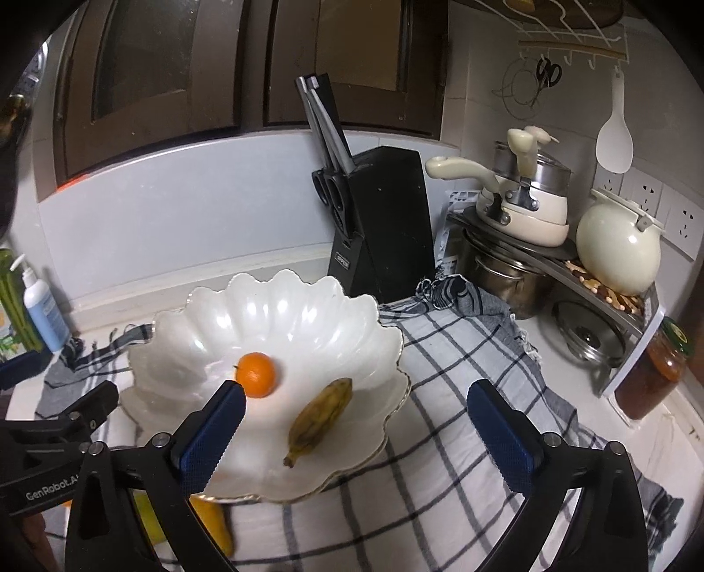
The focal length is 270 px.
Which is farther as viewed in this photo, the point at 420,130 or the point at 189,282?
the point at 420,130

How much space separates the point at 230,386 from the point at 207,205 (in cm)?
34.1

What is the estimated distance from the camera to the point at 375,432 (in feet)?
0.63

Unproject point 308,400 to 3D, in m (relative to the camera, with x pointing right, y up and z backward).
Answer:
(-0.049, -0.101, -0.267)

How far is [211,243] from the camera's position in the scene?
1.217ft

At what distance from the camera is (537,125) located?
0.34 m

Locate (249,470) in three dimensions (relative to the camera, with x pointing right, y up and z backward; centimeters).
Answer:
(-9.3, -14.7, -19.2)

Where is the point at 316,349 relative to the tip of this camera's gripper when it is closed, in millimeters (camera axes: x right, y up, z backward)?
(-48, -20, -190)

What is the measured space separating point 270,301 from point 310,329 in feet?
0.22

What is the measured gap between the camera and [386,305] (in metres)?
0.42

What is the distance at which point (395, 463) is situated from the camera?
0.22m

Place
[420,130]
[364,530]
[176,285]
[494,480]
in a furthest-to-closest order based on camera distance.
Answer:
[420,130]
[176,285]
[494,480]
[364,530]

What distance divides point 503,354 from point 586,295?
146 millimetres

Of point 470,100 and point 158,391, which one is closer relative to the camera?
point 158,391

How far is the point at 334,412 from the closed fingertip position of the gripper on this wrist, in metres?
0.13

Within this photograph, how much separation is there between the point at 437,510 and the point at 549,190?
0.43 meters

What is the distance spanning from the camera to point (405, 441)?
24.0 cm

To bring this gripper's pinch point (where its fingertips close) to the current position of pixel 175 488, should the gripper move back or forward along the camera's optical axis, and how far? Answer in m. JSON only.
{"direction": "back", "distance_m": 0.085}

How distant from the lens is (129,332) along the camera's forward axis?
0.966 feet

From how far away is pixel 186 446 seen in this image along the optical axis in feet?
0.20

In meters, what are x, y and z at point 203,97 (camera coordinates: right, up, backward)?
(-0.214, 0.287, -0.253)

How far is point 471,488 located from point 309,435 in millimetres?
161

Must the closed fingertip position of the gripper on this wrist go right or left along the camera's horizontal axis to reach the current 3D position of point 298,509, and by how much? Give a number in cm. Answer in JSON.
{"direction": "left", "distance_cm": 5.0}

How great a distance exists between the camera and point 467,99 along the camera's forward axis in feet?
1.27

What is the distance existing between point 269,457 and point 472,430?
8.11 inches

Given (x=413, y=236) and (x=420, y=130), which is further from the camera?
(x=420, y=130)

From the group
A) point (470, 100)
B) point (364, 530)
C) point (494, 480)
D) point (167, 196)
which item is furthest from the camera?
point (470, 100)
